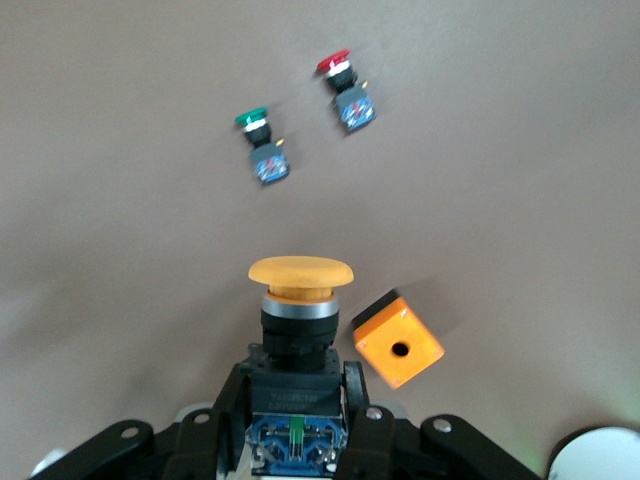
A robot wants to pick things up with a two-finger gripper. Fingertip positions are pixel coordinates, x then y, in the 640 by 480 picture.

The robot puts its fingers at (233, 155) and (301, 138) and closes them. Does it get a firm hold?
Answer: Yes

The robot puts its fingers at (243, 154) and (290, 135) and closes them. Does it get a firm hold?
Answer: Yes

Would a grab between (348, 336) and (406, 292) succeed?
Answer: Yes

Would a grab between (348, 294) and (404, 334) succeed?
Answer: No

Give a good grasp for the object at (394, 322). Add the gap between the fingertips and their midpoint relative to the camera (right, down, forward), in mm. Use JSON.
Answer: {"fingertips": [[351, 339], [415, 303]], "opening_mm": 89, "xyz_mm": [74, 97, 470]}

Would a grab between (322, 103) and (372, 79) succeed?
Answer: Yes

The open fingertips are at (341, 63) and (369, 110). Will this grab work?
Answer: No

